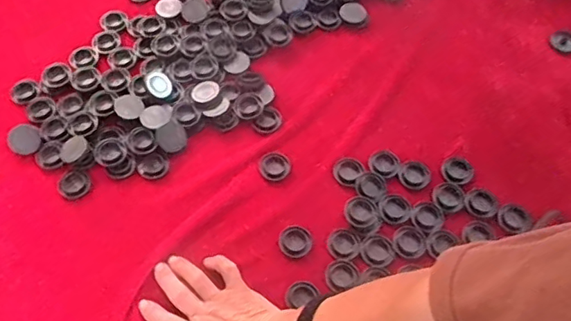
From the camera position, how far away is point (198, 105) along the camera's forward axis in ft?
2.067

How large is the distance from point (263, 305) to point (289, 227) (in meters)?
0.087

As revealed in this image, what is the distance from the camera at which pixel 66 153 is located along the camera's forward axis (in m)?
0.595

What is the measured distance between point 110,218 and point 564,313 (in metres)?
0.445

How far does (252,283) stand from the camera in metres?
0.556

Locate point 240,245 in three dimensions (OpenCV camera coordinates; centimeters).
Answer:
(-4.6, 8.7, 56.7)

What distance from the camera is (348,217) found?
0.574 m

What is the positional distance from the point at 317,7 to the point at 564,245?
0.509 m

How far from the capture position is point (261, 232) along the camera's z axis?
1.875ft

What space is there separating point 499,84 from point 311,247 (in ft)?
1.202

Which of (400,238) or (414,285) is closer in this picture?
(414,285)

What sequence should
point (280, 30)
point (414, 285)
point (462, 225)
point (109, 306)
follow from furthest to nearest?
1. point (280, 30)
2. point (462, 225)
3. point (109, 306)
4. point (414, 285)

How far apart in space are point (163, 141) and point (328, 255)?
0.217 meters

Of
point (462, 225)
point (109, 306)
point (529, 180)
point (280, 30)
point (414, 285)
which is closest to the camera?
point (414, 285)

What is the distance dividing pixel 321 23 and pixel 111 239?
0.369 meters

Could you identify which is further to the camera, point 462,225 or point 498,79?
point 498,79

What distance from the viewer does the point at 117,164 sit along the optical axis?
592 mm

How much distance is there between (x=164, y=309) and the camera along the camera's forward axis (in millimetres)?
517

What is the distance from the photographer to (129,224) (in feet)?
1.873

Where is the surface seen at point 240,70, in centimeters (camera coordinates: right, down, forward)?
(-5.4, -10.7, 66.3)

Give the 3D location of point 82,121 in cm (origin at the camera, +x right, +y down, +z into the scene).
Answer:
(-22.7, -4.4, 61.4)

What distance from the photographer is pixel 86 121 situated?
0.615 meters

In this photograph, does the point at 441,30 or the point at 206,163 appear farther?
the point at 441,30
